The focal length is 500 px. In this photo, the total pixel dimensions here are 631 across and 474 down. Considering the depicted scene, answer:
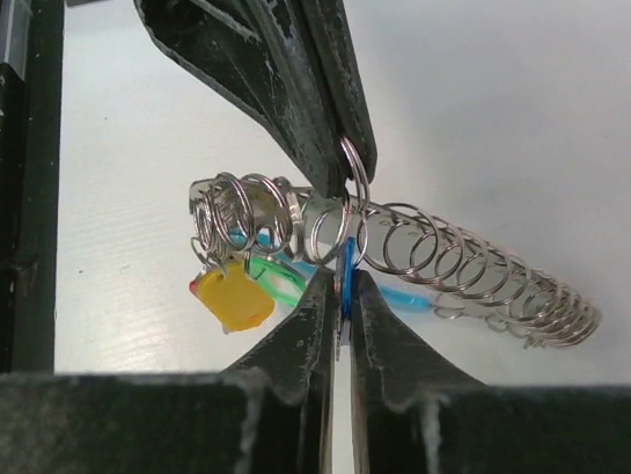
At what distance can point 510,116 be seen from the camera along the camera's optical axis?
1.041 feet

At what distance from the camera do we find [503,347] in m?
0.250

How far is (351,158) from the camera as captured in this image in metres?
0.114

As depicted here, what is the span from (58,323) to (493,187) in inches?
10.32

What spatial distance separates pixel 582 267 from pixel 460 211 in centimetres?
7.4

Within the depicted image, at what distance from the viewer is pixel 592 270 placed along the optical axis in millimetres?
264

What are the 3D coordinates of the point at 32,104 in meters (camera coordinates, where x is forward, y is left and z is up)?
(0.374, 0.206, 0.097)

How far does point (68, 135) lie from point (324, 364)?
327 mm

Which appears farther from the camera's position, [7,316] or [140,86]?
[140,86]

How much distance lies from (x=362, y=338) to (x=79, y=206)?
10.93 inches

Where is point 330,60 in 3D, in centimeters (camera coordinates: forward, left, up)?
(10.8, -0.3, 3.9)

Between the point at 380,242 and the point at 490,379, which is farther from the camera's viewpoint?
the point at 490,379

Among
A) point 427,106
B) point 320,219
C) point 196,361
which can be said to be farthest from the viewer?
point 427,106

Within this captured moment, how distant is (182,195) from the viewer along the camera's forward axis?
1.033ft

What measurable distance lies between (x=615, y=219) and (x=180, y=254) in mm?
254

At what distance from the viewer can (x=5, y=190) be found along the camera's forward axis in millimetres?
337

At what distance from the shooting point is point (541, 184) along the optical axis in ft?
0.957

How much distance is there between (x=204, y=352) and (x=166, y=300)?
0.127ft

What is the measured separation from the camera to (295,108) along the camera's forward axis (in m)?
0.113

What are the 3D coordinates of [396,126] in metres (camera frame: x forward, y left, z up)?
(0.322, -0.054, 0.072)

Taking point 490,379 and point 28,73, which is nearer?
point 490,379

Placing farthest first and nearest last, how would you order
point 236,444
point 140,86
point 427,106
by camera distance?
point 140,86, point 427,106, point 236,444

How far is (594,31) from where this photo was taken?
0.345m
